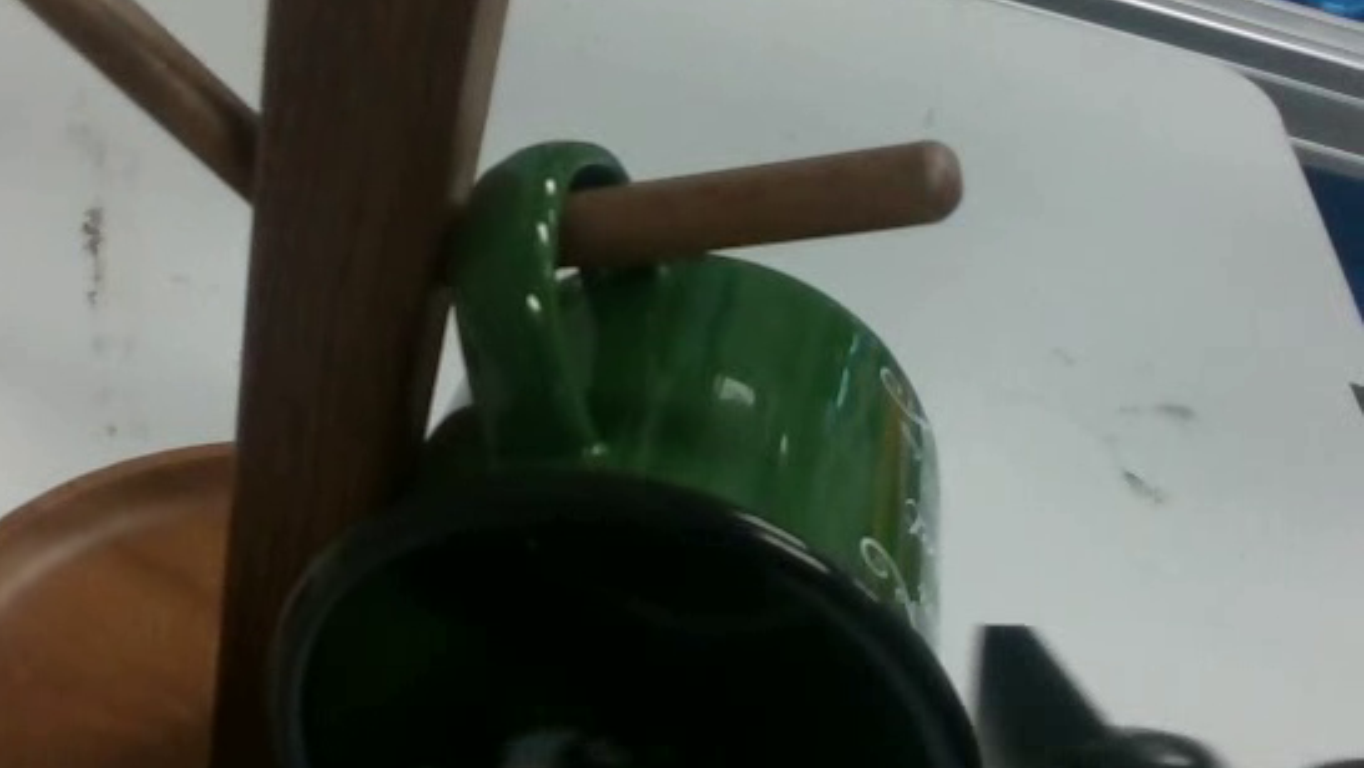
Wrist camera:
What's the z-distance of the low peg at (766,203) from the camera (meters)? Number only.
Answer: 0.173
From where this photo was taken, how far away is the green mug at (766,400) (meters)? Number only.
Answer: 0.198
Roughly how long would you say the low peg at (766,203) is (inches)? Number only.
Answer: 1.9
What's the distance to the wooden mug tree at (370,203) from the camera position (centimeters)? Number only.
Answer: 18.1
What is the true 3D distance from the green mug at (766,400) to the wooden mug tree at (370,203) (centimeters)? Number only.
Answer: 5.7
